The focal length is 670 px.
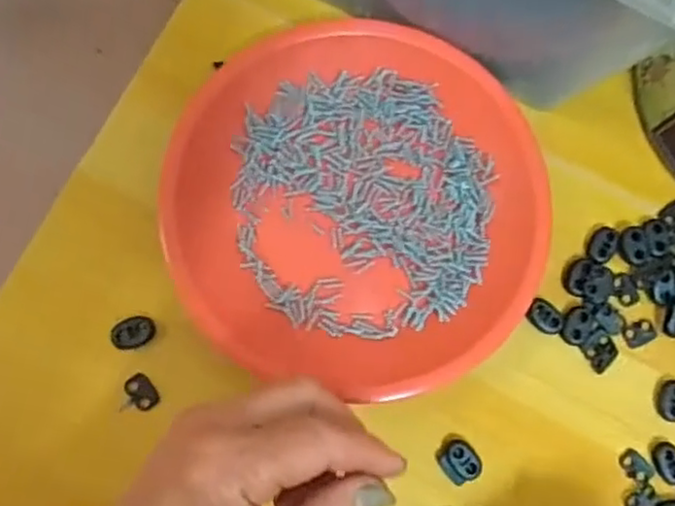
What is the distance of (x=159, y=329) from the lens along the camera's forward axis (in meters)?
0.345

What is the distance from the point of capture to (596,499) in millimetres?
347

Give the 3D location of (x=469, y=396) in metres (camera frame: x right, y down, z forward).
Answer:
(0.070, 0.076, 0.354)

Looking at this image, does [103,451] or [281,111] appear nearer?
[103,451]

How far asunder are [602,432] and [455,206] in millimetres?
145

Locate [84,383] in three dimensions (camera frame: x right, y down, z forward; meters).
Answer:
(-0.125, 0.065, 0.333)

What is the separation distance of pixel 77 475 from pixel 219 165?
0.552 feet

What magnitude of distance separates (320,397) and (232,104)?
0.537 ft

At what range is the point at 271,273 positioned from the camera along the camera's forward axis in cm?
35.2

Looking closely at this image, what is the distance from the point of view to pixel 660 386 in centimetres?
36.0

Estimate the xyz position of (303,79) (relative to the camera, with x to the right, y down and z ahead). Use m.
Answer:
(-0.018, -0.094, 0.362)

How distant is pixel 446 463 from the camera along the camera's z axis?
341mm

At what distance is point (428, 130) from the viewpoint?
371mm

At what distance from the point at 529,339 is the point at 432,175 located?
10.4 cm

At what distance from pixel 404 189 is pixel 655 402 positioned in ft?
0.585

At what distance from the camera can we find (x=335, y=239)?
0.357m

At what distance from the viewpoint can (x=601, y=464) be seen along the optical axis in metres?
0.351

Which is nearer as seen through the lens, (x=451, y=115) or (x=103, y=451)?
(x=103, y=451)

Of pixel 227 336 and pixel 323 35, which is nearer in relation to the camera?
pixel 227 336

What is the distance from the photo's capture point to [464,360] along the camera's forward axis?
13.12 inches

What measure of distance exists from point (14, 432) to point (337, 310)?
0.168 meters
